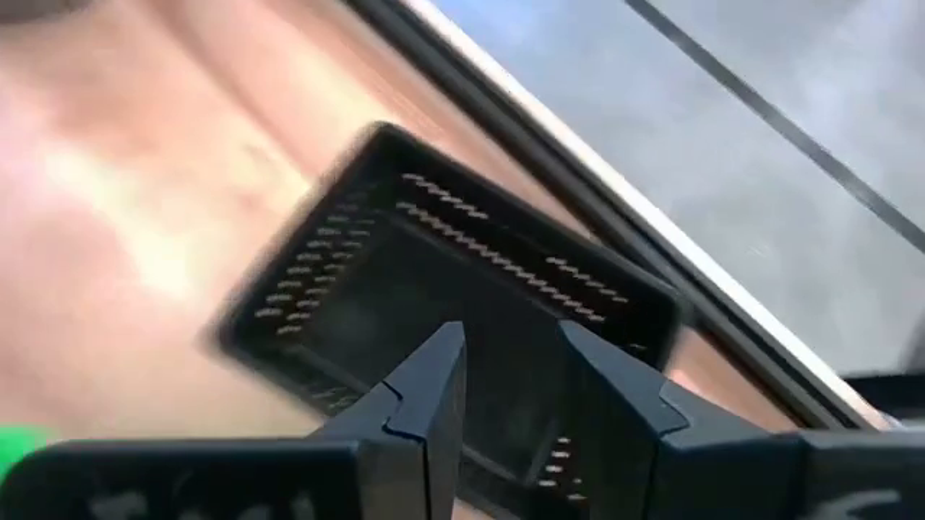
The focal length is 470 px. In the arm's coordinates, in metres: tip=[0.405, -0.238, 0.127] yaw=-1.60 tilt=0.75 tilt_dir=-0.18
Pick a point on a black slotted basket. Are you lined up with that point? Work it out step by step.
Black slotted basket: at (415, 252)
Spot straight below the gripper: (452, 397)
Offset right in the image ≈ -0.021 m
Offset up in the image ≈ 0.074 m
Image right, in the arm's axes = (cos(yaw), sin(yaw)) = (cos(-1.60), sin(-1.60)) = (-0.029, -1.000)
Image up, in the arm's axes = (-sin(yaw), cos(yaw)) = (1.000, -0.029)
Move = offset right × image right + offset up × image up = -0.021 × (-0.029, -1.000) + 0.074 × (1.000, -0.029) = (0.075, 0.019) m
Goal = tip + move = (0.405, -0.238) + (0.075, 0.019) = (0.480, -0.219) m
Length of the move = √(0.075² + 0.019²) = 0.077 m
Lined up (within 0.02 m)? 0.077 ≥ 0.02, so no
